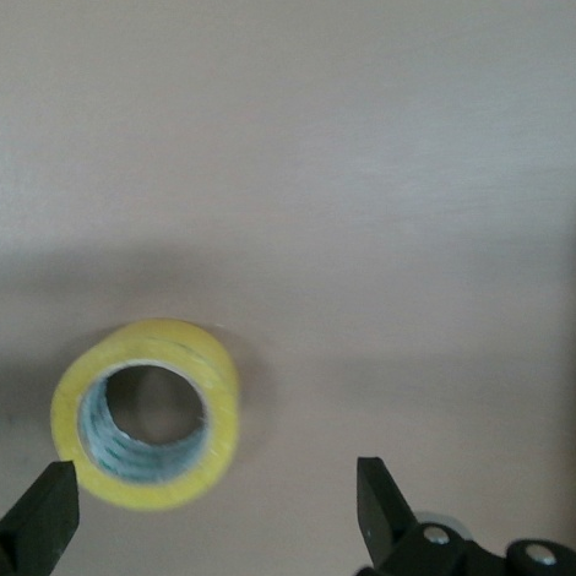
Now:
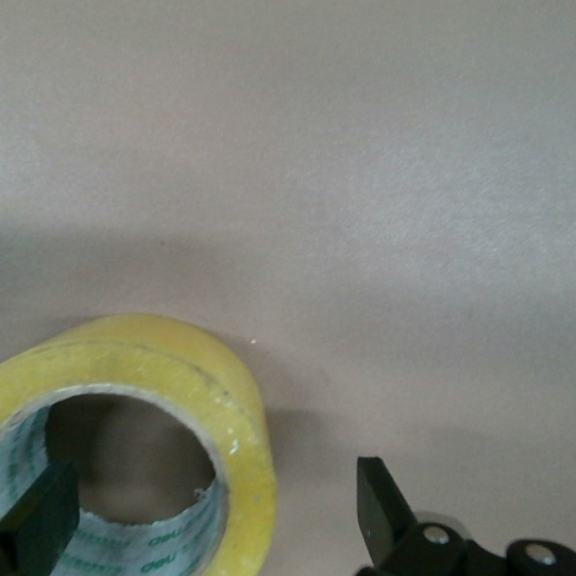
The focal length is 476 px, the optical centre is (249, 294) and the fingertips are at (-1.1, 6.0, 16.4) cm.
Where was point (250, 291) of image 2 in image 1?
[222, 289]
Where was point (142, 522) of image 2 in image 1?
[170, 443]
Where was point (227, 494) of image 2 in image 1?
[213, 428]
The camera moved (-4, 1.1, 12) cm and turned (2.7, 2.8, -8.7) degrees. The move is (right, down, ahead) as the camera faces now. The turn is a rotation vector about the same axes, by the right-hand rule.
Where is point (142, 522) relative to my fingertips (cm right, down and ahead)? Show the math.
Same point in image 1: (170, 443)
Lens distortion: small
Without the rotation = (170, 443) rotated by (-2.7, -2.8, 8.7) degrees = (121, 454)
Parallax in y = 454 - 522 = -68 px
Pixels from centre = 454 - 294 = 160 px
Depth = (focal length · move down - pixels from centre · move ahead) / parallax = (476 · 1.1 - 160 · 12) / (-68) = (523.6 - 1920) / (-68) = -1396.4 / (-68) = 20.5 cm
Right of the camera = (x - centre x) · depth / focal length = (142 - 249) · 20.5 / 476 = -4.6 cm
Down from the camera = (y - centre y) · depth / focal length = (522 - 294) · 20.5 / 476 = 9.8 cm
From the fingertips = (right, down, depth) - fingertips = (-4.6, 9.8, 20.5) - (-1.1, 6.0, 16.4) = (-3.5, 3.8, 4.1) cm
Would the fingertips close on that exact spot? no
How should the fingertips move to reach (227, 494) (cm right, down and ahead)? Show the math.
Same point in image 1: (213, 428)
Lens distortion: small
Without the rotation = (213, 428) rotated by (-2.7, -2.8, 8.7) degrees = (167, 444)
Parallax in x = 167 - 227 = -60 px
Pixels from centre = 167 - 249 = -82 px
Depth = (focal length · move right - pixels from centre · move ahead) / parallax = (476 · (-4) - (-82) · 12) / (-60) = (-1904 - (-984)) / (-60) = -920 / (-60) = 15.3 cm
Right of the camera = (x - centre x) · depth / focal length = (227 - 249) · 15.3 / 476 = -0.7 cm
Down from the camera = (y - centre y) · depth / focal length = (494 - 294) · 15.3 / 476 = 6.4 cm
From the fingertips = (right, down, depth) - fingertips = (-0.7, 6.4, 15.3) - (-1.1, 6.0, 16.4) = (0.4, 0.4, -1.1) cm
Would the fingertips close on that exact spot? yes
